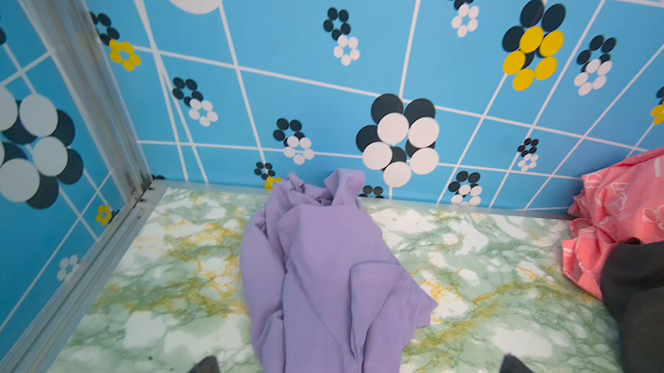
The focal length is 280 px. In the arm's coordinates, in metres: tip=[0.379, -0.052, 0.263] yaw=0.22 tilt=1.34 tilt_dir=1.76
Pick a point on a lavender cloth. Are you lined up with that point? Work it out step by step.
Lavender cloth: at (338, 306)
Going straight down, the gripper lands: below the picture
Error right in the picture ≈ 0.011 m
Error up in the picture ≈ 0.152 m
Picture right, in the arm's axes = (cos(yaw), sin(yaw)) = (cos(0.22), sin(0.22)) = (0.976, 0.218)
Picture up, in the arm's axes = (-sin(yaw), cos(yaw)) = (-0.218, 0.976)
Move = error right × picture right + error up × picture up = 0.011 × (0.976, 0.218) + 0.152 × (-0.218, 0.976) = (-0.022, 0.151) m
Target = tip + move = (0.379, -0.052) + (-0.022, 0.151) = (0.357, 0.099) m
Distance to move = √((-0.022)² + 0.151²) = 0.153 m
Lined up (within 0.02 m)? 0.153 ≥ 0.02, so no
